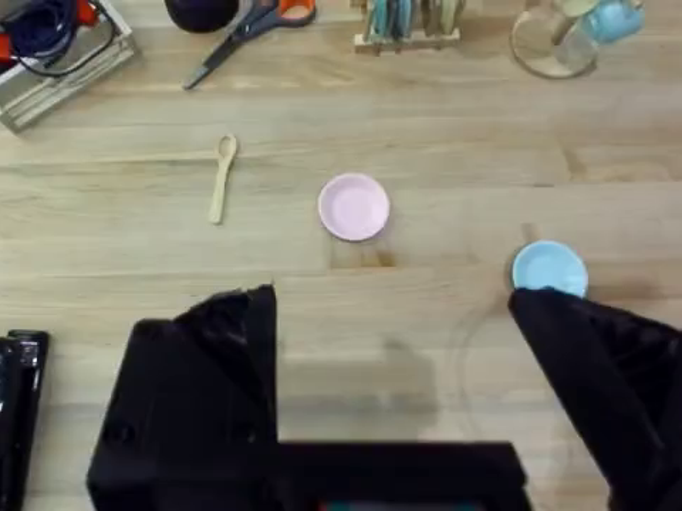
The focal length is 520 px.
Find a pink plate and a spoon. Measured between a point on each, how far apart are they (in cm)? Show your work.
Pink plate: at (353, 196), depth ≈ 59.1 cm
Spoon: at (229, 141), depth ≈ 61.4 cm
Gap across the image ≈ 15.9 cm
Depth gap = 61.4 − 59.1 = 2.3 cm
Distance = √(gap across the image² + depth gap²) = √(15.9² + 2.3²) = 16.1 cm
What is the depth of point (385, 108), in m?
0.621
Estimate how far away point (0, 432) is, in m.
0.487
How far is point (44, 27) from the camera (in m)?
0.600
